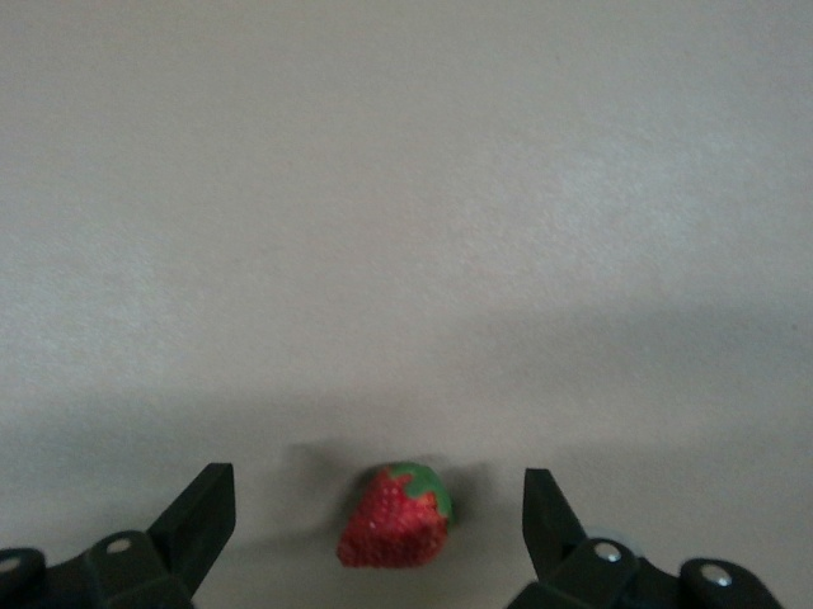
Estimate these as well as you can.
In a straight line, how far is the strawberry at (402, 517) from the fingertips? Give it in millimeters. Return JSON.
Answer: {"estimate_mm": 15}
